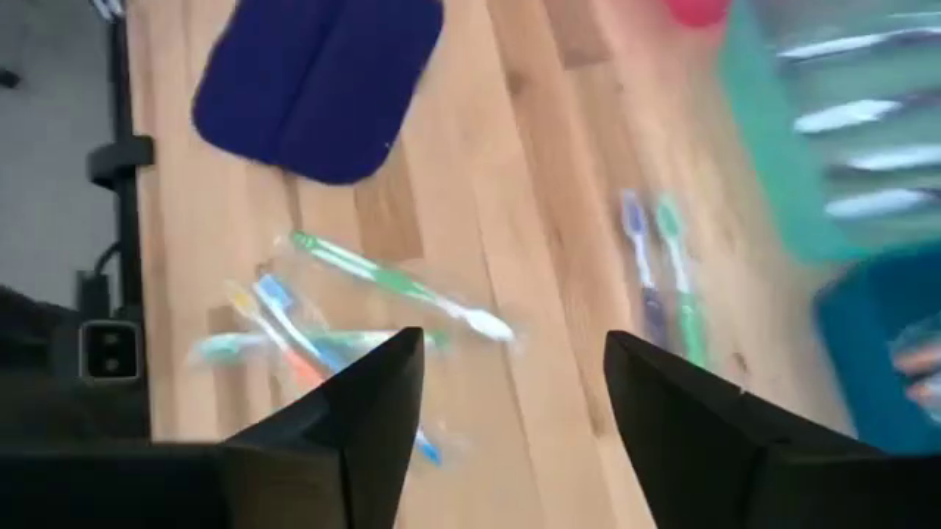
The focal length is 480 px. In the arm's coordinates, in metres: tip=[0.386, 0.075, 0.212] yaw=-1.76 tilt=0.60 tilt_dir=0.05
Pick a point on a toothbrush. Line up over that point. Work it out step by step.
Toothbrush: at (321, 249)
Spot straight below the gripper: (539, 365)
Gap right in the picture ~ -0.161 m
Gap up in the picture ~ 0.086 m
Picture right, in the arm's axes = (cos(yaw), sin(yaw)) = (cos(-1.76), sin(-1.76)) = (-0.188, -0.982)
Picture up, in the arm's axes = (-sin(yaw), cos(yaw)) = (0.982, -0.188)
Move = gap right * picture right + gap up * picture up = -0.161 * (-0.188, -0.982) + 0.086 * (0.982, -0.188) = (0.115, 0.142) m
Goal = tip + move = (0.386, 0.075) + (0.115, 0.142) = (0.501, 0.217) m
Length of the move = sqrt(0.115**2 + 0.142**2) = 0.183 m
Lined up before moving (within 0.02 m)? 0.183 >= 0.02, so no
